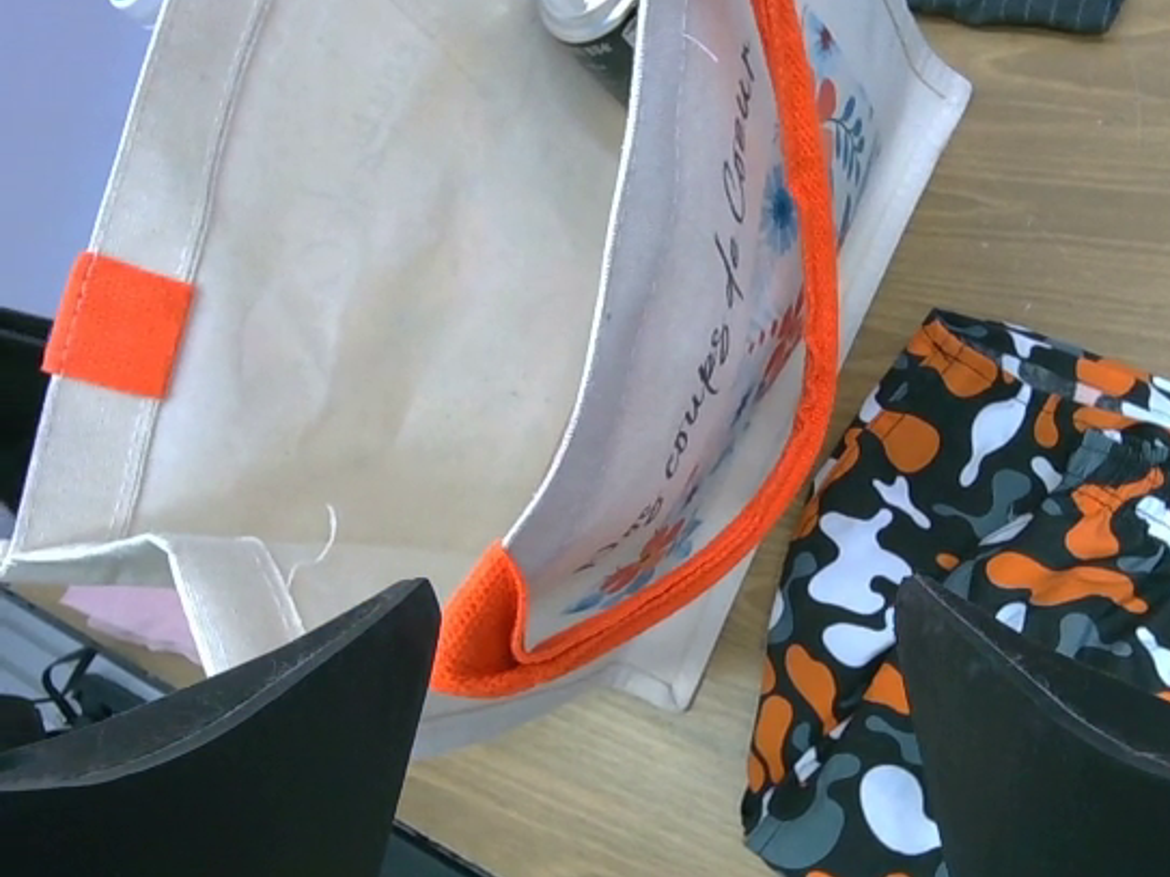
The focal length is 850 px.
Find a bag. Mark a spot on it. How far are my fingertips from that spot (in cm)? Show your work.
Where the fingertips would meet: pixel (660, 597), depth ≈ 14.9 cm
Bag: pixel (352, 363), depth ≈ 33.7 cm
Ahead = object depth − fingertip depth = 33.7 − 14.9 = 18.8 cm
Right of the fingertips ≈ -13.1 cm
Down from the fingertips ≈ -6.8 cm
Straight-line distance = √(ahead² + right² + down²) = √(18.8² + (-13.1)² + (-6.8)²) = 23.9 cm
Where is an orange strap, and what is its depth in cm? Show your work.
Pixel: (121, 313)
Edges: (101, 386), (137, 268)
Span in the image = √((137 − 101)² + (386 − 268)²) = 123 px
True span ≈ 3.8 cm
Distance = focal length × true span / span in the image = 850 × 3.8 / 123 = 26.3 cm
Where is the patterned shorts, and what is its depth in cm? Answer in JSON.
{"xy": [1166, 535], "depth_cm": 31.7}
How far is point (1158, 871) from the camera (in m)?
0.07
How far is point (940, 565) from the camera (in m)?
0.36
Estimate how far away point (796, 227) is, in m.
0.30
